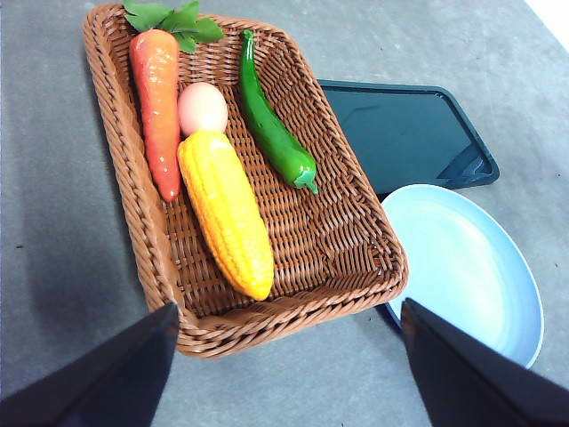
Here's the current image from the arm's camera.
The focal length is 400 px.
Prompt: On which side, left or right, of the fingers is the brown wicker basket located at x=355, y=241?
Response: right

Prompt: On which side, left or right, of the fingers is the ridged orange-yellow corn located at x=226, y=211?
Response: left

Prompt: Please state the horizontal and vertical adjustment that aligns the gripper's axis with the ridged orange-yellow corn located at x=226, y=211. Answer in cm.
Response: left by 4.7, then down by 2.8

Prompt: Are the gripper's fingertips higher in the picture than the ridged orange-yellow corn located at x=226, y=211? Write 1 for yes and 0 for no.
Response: 0

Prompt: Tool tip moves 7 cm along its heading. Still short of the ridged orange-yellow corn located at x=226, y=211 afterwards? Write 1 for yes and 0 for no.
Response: 1

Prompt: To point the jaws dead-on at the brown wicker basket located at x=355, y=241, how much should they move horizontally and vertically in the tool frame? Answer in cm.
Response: right by 5.4, then down by 7.2

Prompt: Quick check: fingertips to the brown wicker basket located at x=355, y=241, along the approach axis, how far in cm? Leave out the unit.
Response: 20.9

